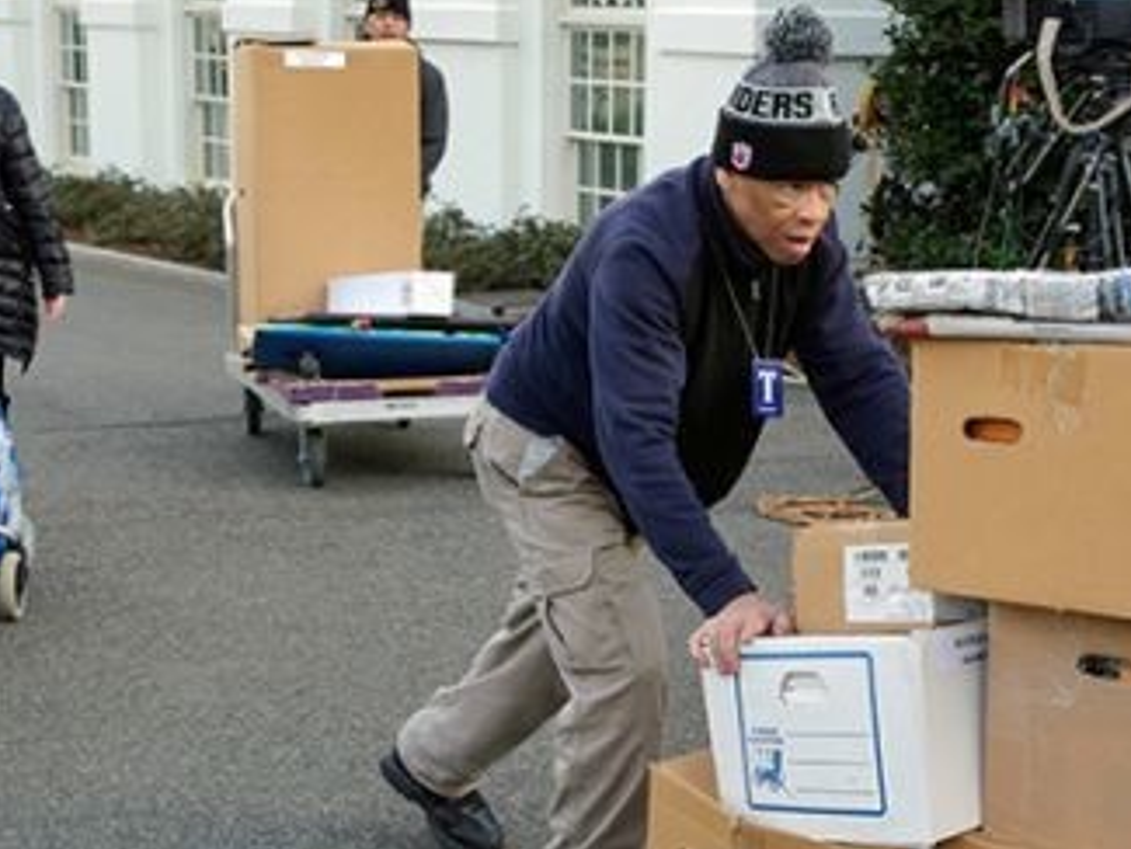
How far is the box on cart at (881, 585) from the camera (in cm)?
415.2
